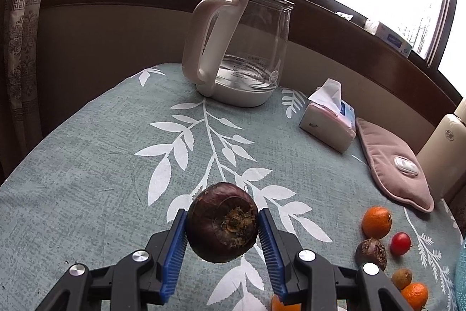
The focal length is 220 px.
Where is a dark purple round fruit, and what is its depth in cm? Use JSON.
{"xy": [220, 227], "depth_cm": 10.4}
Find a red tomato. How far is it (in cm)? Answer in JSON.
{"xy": [400, 245], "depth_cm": 18.2}
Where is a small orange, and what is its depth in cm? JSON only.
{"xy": [376, 221], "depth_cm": 19.1}
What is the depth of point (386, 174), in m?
0.278
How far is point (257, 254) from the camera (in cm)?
16.3
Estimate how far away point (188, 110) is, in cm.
28.0
